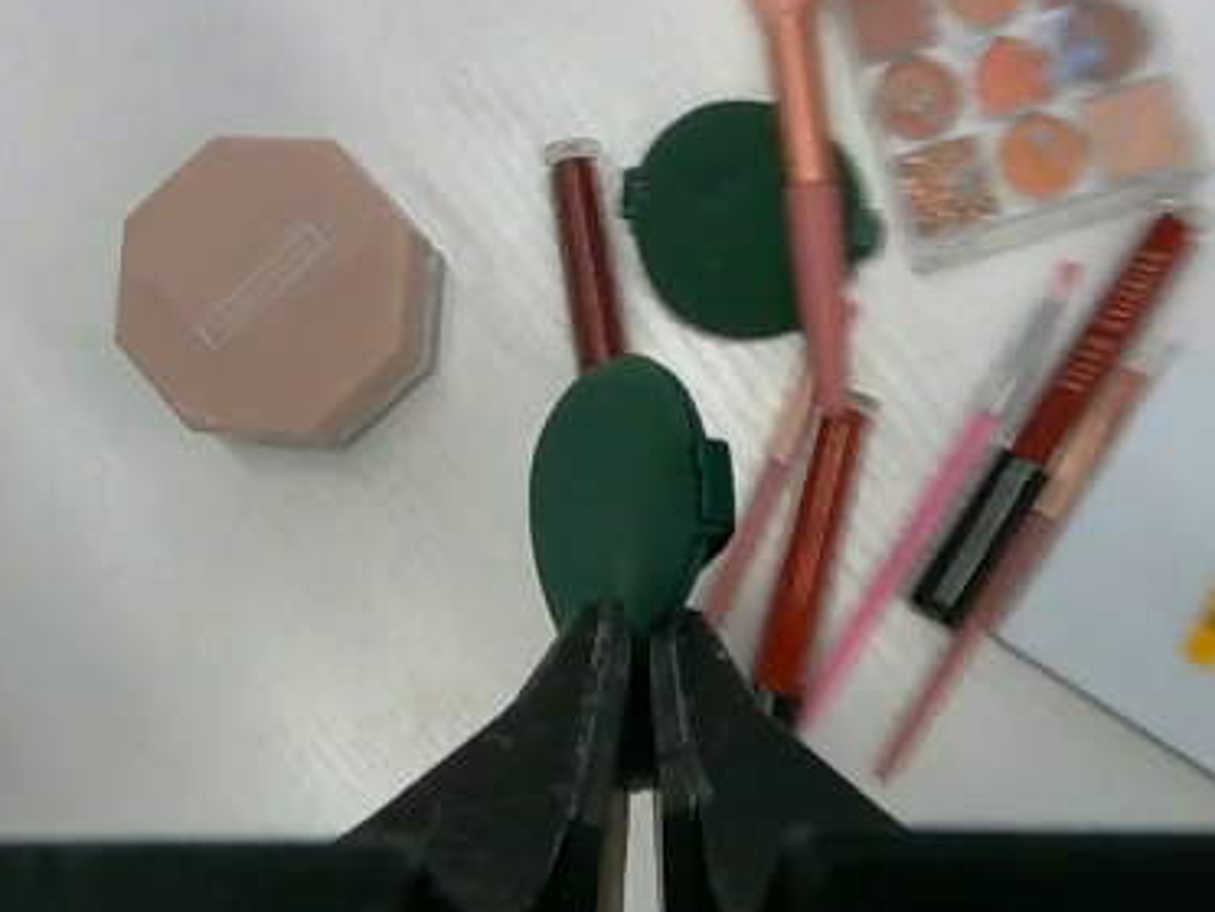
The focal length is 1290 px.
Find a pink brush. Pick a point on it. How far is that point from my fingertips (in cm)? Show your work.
Where the fingertips would meet: at (638, 629), depth ≈ 14.9 cm
Pink brush: at (1017, 371), depth ≈ 27.9 cm
Ahead = object depth - fingertip depth = 27.9 - 14.9 = 13.0 cm
Right of the fingertips ≈ 8.2 cm
Down from the fingertips ≈ -3.8 cm
Distance = sqrt(ahead^2 + right^2 + down^2) = sqrt(13.0^2 + 8.2^2 + (-3.8)^2) = 15.8 cm
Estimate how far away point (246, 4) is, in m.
0.300
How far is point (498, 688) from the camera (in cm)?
28.6
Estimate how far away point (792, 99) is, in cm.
27.7
